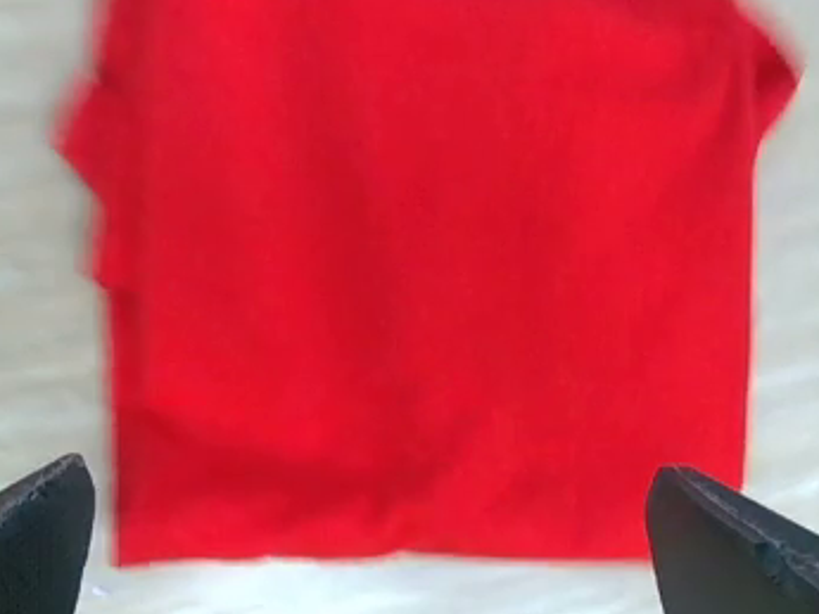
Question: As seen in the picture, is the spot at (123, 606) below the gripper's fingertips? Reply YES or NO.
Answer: YES.

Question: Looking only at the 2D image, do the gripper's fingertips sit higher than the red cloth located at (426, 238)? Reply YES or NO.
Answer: NO.

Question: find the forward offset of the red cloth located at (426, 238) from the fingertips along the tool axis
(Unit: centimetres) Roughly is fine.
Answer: 16 centimetres.

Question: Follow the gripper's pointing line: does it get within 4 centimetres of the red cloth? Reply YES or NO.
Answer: NO.

